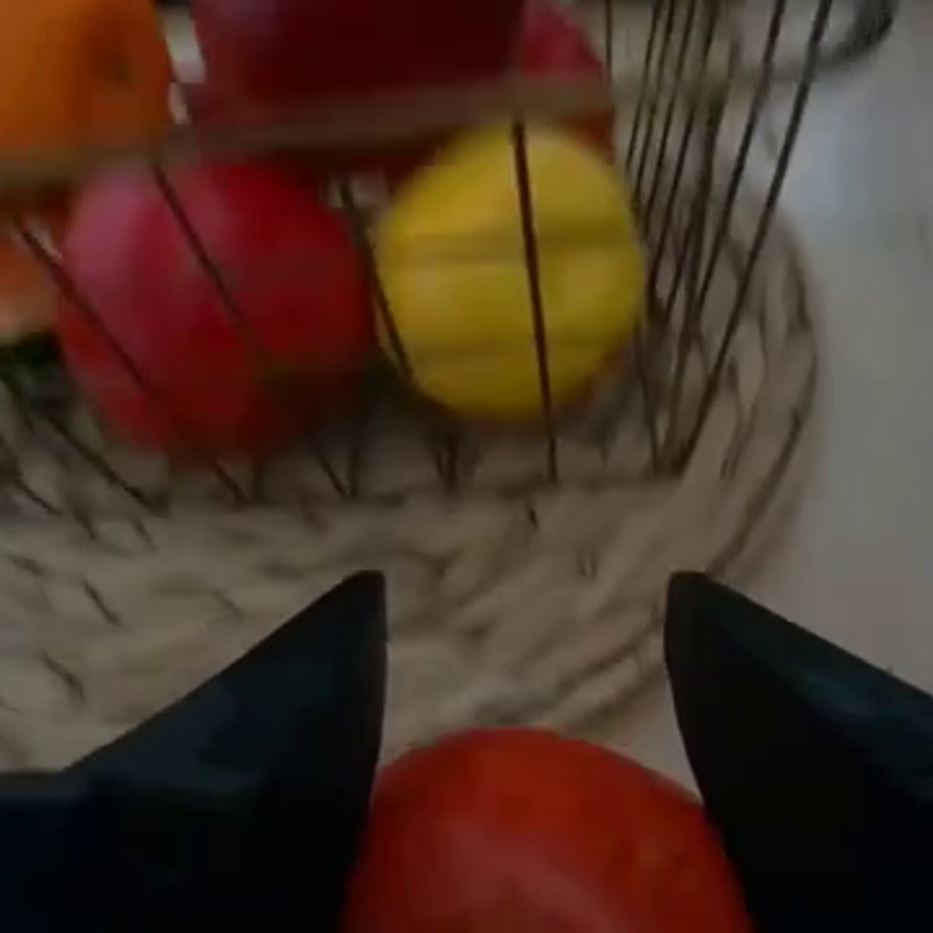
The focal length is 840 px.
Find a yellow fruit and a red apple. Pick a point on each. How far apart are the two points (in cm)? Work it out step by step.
Yellow fruit: pixel (447, 231), depth ~ 20.3 cm
Red apple: pixel (252, 353), depth ~ 19.5 cm
Offset across the image ~ 5.4 cm
Depth offset = 20.3 - 19.5 = 0.8 cm
Straight-line distance = sqrt(offset across the image**2 + depth offset**2) = sqrt(5.4**2 + 0.8**2) = 5.5 cm
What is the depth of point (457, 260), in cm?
20.3
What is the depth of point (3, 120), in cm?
25.0
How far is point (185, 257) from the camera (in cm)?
19.1
